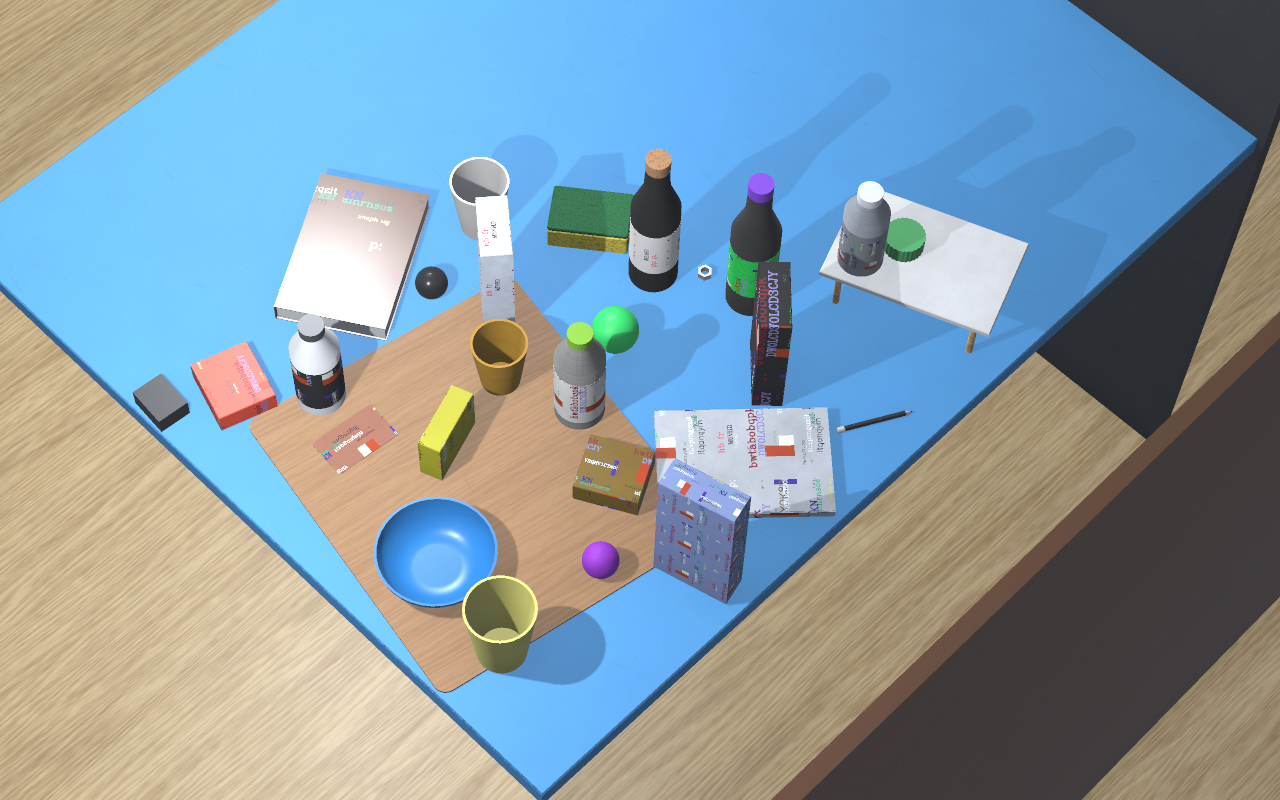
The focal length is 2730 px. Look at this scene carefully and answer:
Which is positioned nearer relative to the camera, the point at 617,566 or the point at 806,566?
the point at 617,566

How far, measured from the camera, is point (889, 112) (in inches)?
135.81

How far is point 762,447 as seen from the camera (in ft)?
10.42

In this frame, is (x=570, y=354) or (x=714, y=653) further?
(x=714, y=653)

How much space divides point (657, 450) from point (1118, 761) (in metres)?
1.02

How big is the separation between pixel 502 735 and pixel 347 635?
3.072ft

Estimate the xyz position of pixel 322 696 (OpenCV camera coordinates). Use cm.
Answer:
(-44.7, 41.7, 384.3)

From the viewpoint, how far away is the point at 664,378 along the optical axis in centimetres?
323.8

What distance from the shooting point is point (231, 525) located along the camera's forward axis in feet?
13.06

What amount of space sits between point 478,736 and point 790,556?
0.42 metres

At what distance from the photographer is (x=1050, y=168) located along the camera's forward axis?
11.187 feet

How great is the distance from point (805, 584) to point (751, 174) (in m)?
0.79

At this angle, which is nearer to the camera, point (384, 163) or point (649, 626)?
point (649, 626)

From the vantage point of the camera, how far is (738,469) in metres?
3.16

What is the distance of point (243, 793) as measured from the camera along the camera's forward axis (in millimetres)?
3765

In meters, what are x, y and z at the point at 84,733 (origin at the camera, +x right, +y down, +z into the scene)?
(-0.775, 0.465, 3.806)

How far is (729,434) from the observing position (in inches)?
125.36
